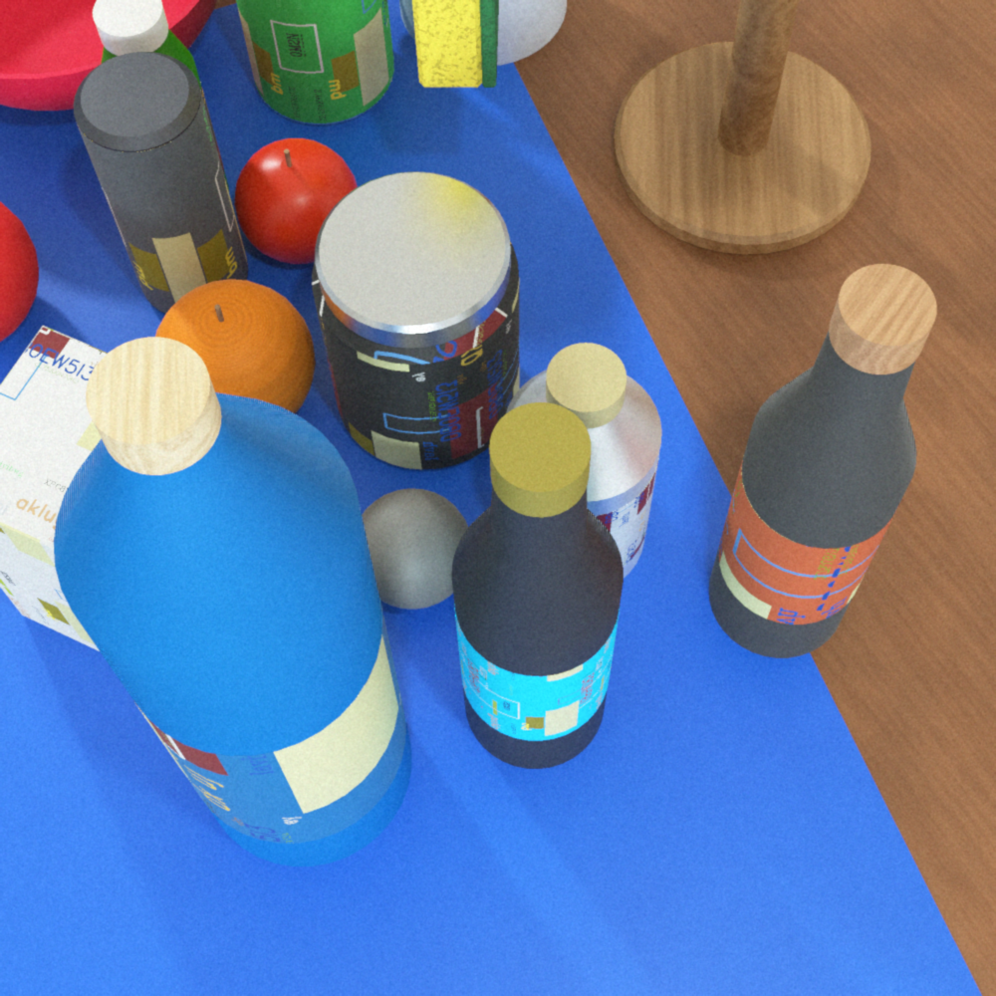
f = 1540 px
Depth comparison of the can located at (160, 173) and the bottle located at (237, 604): the farther is the can.
The ball located at (413, 546) lies at roughly 64.0cm from the camera.
Measured from the camera, the closer of the spot at pixel (13, 19) and the jar located at (418, 317) is the jar located at (418, 317).
From the jar located at (418, 317) to the spot at pixel (931, 153) it is 32.8cm.
The nearer to the camera, of the spot at pixel (529, 601) and the spot at pixel (847, 685), is the spot at pixel (529, 601).
Between the spot at pixel (3, 397) and the spot at pixel (931, 153), the one that comes first in depth is the spot at pixel (3, 397).
